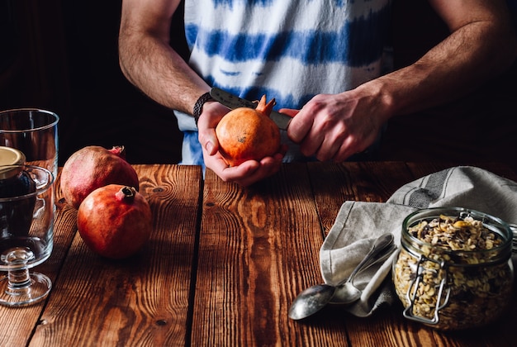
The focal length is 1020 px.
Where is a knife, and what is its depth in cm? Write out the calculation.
Pixel: (247, 103)
Edge pixels: (210, 91), (288, 122)
Apparent size = sqrt((288 - 210)**2 + (122 - 91)**2) = 84 px
Actual size ~ 10.9 cm
Distance from the camera = focal length * actual size / apparent size = 1020 * 10.9 / 84 = 132.4 cm
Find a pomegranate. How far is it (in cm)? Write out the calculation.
Pixel: (95, 172)
Edge pixels: (61, 183), (127, 162)
Apparent size = sqrt((127 - 61)**2 + (183 - 162)**2) = 69 px
Actual size ~ 7.9 cm
Distance from the camera = focal length * actual size / apparent size = 1020 * 7.9 / 69 = 116.8 cm
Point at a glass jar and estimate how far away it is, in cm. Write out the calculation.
Pixel: (453, 268)
Edge pixels: (449, 208), (458, 329)
Apparent size = sqrt((458 - 449)**2 + (329 - 208)**2) = 121 px
Actual size ~ 11.5 cm
Distance from the camera = focal length * actual size / apparent size = 1020 * 11.5 / 121 = 96.9 cm
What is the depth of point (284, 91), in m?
1.48
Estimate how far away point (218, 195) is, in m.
1.24
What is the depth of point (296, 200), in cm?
122.7
